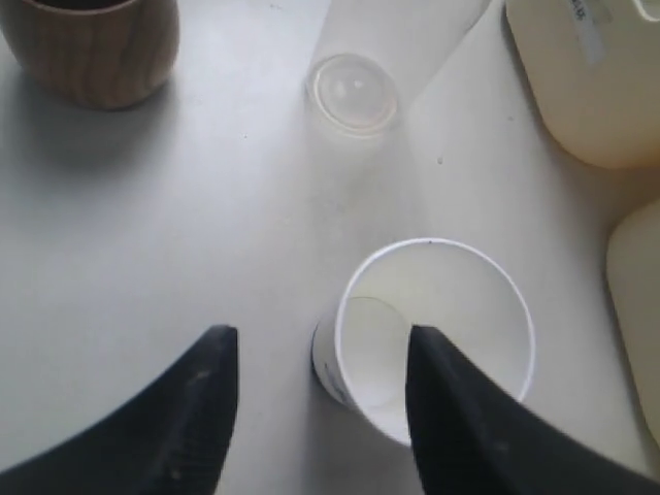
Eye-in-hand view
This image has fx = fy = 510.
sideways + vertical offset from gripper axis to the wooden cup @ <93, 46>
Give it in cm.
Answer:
Left 9.2 cm, up 6.7 cm.
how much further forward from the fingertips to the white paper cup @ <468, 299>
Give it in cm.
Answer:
Approx. 8.2 cm.
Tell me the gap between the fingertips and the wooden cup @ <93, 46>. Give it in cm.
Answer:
Approx. 16.3 cm.
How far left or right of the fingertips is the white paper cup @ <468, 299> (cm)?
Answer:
Right 5.9 cm.
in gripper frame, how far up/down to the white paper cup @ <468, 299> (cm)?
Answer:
Down 2.9 cm.
